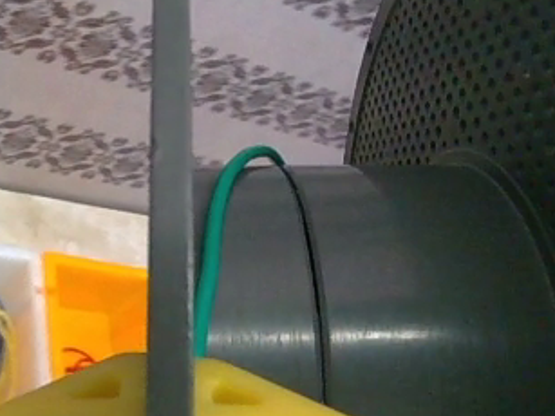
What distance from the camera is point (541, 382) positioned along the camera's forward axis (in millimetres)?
126

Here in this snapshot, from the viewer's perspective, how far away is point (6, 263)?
0.530 meters

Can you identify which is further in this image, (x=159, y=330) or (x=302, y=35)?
(x=302, y=35)

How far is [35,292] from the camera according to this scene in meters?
0.530

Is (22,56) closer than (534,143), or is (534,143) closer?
(534,143)

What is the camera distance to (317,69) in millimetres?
646

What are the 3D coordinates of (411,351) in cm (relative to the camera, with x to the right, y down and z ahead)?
(2.1, 2.3, 12.3)

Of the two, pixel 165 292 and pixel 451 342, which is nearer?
pixel 165 292

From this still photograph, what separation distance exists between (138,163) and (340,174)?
0.564 meters

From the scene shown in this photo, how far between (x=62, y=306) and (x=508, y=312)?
0.551m

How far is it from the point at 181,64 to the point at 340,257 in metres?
0.066

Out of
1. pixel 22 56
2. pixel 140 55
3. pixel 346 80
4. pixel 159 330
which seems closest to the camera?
pixel 159 330

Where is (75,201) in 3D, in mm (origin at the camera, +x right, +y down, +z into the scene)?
(-207, -6, 712)

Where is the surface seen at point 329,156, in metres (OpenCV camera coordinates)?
(0.055, -0.057, 0.794)

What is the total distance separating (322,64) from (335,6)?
0.075m

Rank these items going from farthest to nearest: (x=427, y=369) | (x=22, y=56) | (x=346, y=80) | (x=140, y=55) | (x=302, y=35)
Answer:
(x=346, y=80)
(x=302, y=35)
(x=140, y=55)
(x=22, y=56)
(x=427, y=369)

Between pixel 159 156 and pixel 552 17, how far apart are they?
0.292 ft

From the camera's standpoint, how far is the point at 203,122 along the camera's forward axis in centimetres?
66.5

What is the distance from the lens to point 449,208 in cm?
14.0

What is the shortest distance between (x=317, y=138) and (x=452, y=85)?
591mm

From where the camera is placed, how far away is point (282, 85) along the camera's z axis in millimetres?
652

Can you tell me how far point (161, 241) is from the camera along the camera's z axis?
2.49 inches

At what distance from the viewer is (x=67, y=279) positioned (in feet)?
1.889
